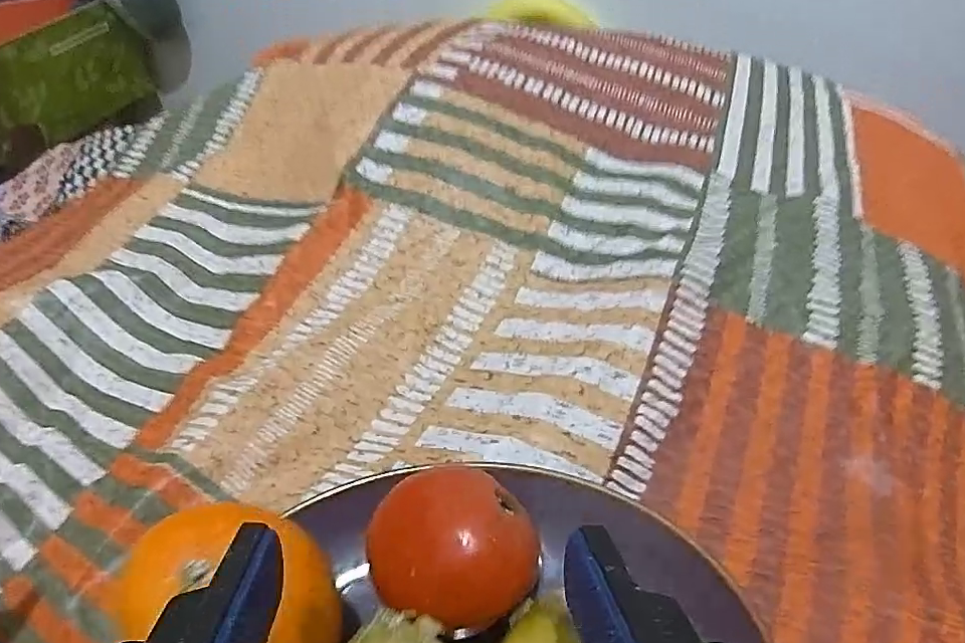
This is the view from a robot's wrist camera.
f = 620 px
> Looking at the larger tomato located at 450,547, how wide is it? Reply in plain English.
That'd be about 4.7 centimetres.
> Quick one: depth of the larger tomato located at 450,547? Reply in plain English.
Around 16.0 centimetres.
